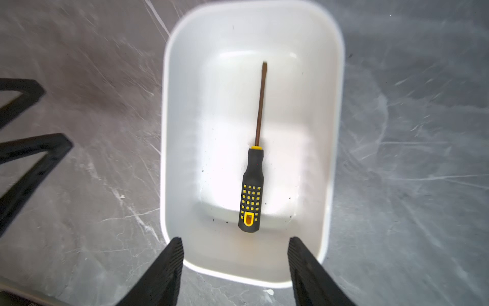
Input: teleop check: sideways distance from claw to the screwdriver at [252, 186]?
Output: right by 1.6 cm
Input: What's the camera's distance to the white bin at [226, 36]?
a. 19.3 cm
b. 13.4 cm
Output: a.
Input: My fingers vs the white bin: how far apart, left to right?
Output: left by 1.2 cm
Input: How far is it, along the gripper's heading, from the fingertips to the screwdriver?
a. 9.7 cm
b. 17.1 cm
Output: a.
